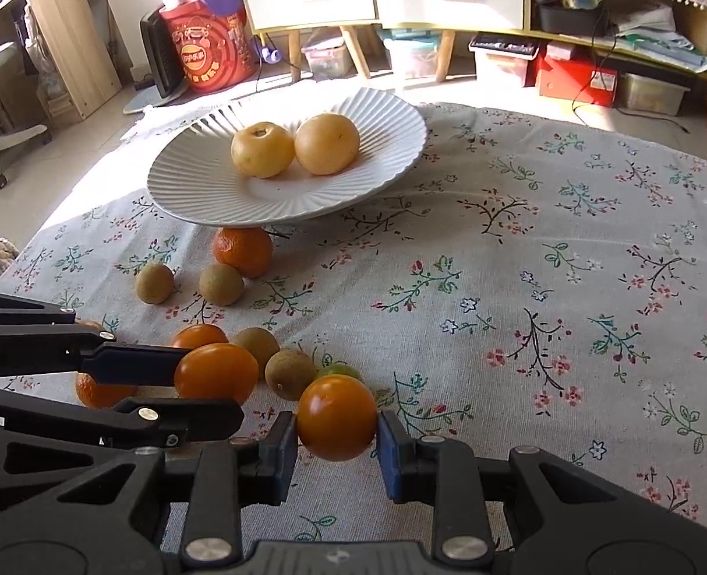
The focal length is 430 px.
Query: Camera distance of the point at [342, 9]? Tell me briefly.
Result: The depth is 984 mm.
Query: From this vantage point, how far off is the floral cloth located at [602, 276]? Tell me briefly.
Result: The floral cloth located at [602, 276] sits about 234 mm away.
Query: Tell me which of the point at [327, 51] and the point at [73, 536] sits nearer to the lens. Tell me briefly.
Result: It looks like the point at [73, 536] is nearer.
